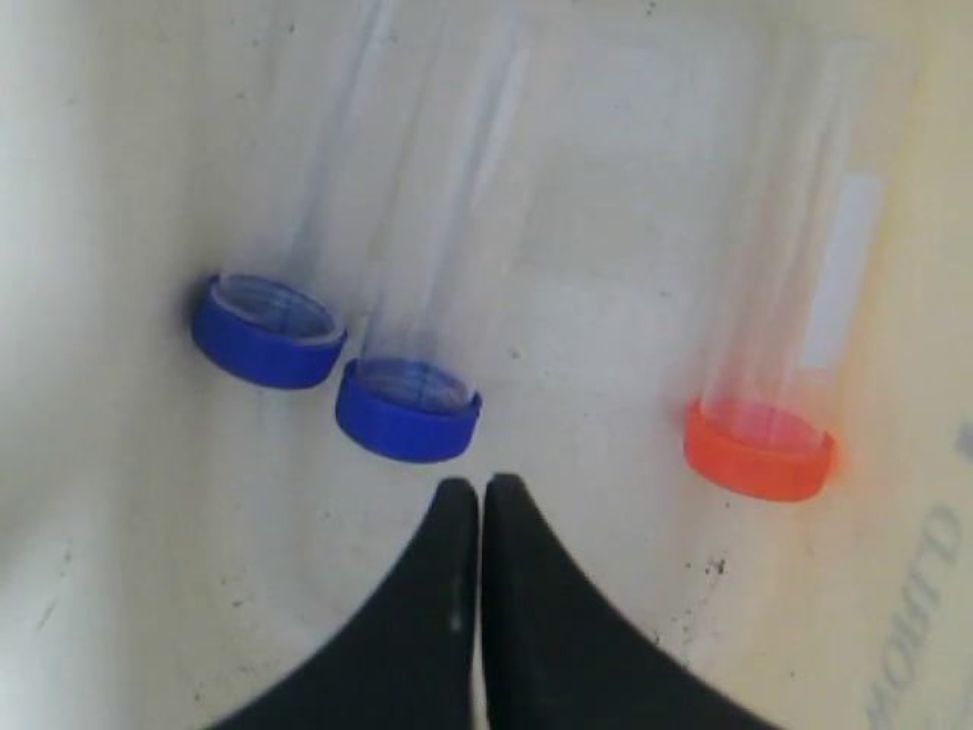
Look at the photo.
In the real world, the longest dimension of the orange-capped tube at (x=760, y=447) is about 0.105 m.
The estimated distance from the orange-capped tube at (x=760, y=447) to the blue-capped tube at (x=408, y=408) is 0.084 m.
